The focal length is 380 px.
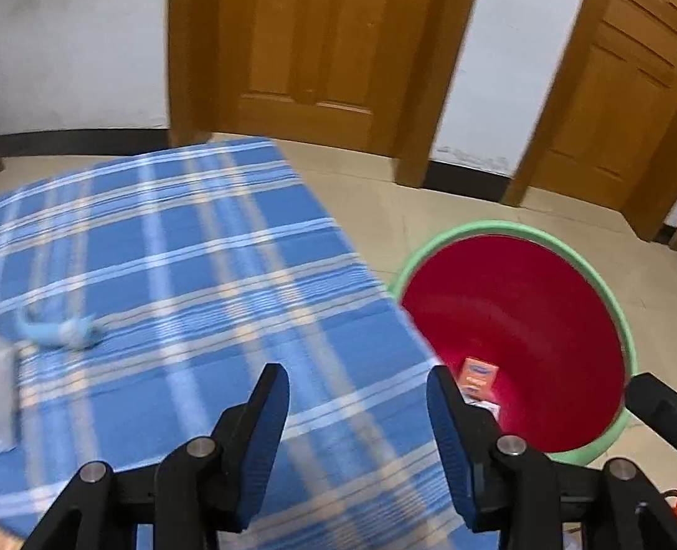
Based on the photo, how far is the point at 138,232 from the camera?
27.7 cm

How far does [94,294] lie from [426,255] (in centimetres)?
27.3

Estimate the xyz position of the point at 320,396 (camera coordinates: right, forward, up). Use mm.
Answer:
(-11, 205, -67)

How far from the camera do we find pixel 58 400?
171mm

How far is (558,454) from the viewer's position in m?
0.207

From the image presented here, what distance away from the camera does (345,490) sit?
169 mm

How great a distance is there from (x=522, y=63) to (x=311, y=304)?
4.023ft

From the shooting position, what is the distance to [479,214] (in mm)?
1356

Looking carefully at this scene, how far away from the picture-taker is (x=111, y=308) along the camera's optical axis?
0.735 ft

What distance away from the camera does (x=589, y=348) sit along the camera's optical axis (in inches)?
13.00

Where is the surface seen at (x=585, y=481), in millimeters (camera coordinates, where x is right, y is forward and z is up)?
(54, 63, -46)

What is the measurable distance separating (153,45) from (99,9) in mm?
282

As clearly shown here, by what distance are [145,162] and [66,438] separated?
0.928 ft

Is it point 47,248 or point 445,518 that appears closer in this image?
point 445,518

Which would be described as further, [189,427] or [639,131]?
[639,131]

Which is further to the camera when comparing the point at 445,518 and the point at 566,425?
the point at 566,425

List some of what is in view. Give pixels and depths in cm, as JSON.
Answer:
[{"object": "checked cloth", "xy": [193, 263], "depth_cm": 26.4}]

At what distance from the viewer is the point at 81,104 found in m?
1.169
